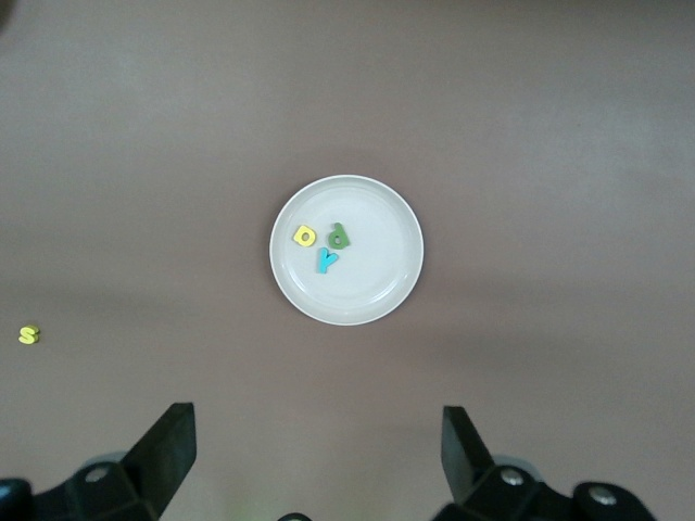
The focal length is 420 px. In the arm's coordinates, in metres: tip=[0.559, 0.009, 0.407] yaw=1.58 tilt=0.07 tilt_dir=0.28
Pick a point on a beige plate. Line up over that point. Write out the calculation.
Beige plate: at (375, 288)
Where the gripper would land: (332, 250)
Gap right in the image ≈ 0.057 m
Gap up in the image ≈ -0.053 m
Image right, in the arm's axes = (cos(yaw), sin(yaw)) = (cos(1.58), sin(1.58)) = (-0.009, 1.000)
Image up, in the arm's axes = (-sin(yaw), cos(yaw)) = (-1.000, -0.009)
Move = gap right × image right + gap up × image up = 0.057 × (-0.009, 1.000) + (-0.053) × (-1.000, -0.009) = (0.052, 0.057) m
Goal = tip + move = (0.559, 0.009) + (0.052, 0.057) = (0.611, 0.066) m
Length of the move = √(0.052² + 0.057²) = 0.077 m
Lined up already (within 0.02 m)? 0.077 ≥ 0.02, so no
